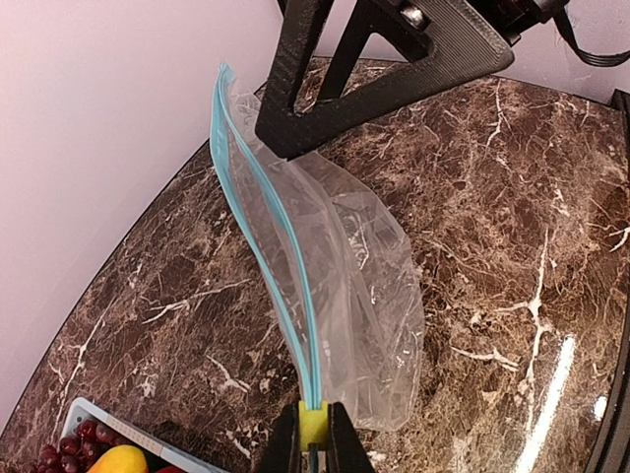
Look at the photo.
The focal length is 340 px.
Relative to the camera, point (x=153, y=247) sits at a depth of 19 in.
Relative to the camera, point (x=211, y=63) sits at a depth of 23 in.
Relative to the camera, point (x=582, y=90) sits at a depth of 18 in.
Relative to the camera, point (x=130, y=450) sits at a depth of 9 in.
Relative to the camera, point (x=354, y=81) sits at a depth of 23 in.
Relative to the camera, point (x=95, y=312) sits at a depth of 18 in.
